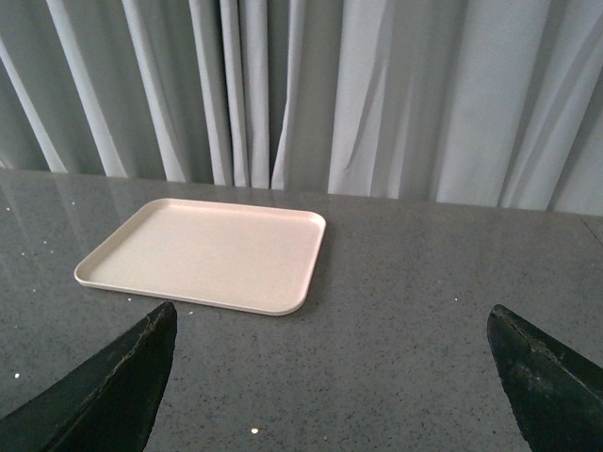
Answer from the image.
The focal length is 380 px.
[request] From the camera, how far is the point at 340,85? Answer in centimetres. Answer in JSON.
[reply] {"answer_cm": 56.1}
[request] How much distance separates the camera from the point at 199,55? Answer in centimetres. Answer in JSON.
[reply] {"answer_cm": 58.0}
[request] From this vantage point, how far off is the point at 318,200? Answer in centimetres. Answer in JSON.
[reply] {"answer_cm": 66.8}
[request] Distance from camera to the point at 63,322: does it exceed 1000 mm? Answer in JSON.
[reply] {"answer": false}
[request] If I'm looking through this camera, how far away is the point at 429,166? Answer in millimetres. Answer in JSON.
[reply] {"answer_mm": 640}
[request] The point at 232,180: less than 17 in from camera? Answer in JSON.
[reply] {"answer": false}
